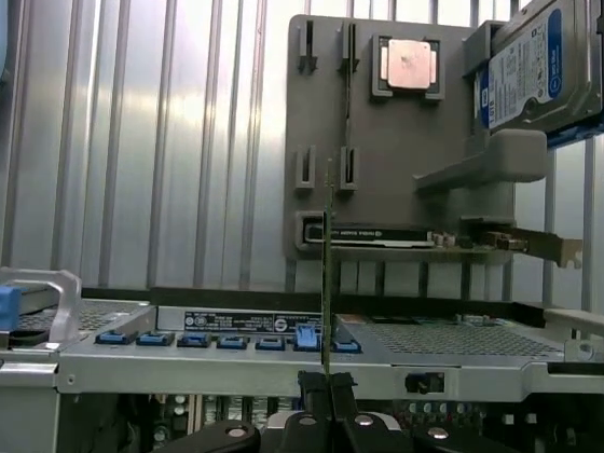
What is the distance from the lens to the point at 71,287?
0.744ft

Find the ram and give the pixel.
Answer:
(328, 277)

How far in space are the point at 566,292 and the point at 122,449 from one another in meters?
0.399

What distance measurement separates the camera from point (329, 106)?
372 mm

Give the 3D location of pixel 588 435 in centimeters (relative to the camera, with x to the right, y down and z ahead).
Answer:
(21.0, 15.3, 30.6)

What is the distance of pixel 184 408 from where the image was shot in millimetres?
336

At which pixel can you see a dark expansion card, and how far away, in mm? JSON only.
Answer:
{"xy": [393, 236], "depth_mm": 298}

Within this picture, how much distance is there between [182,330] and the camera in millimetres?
346

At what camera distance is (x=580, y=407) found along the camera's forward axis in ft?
1.028

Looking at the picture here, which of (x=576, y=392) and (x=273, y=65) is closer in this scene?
(x=576, y=392)

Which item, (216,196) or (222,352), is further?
(216,196)

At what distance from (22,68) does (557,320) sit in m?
0.481

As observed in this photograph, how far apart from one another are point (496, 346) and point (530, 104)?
6.64 inches

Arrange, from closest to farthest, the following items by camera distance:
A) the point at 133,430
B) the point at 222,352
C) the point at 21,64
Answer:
the point at 222,352 → the point at 133,430 → the point at 21,64

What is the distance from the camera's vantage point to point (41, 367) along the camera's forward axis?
194mm

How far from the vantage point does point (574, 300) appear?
396mm

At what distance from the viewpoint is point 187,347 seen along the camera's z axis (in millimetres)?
218

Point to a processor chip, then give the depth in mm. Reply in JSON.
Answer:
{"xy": [408, 66], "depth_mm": 365}

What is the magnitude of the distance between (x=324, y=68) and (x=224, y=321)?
235 millimetres

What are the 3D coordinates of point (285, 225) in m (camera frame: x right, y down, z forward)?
(-0.014, 0.000, 0.368)
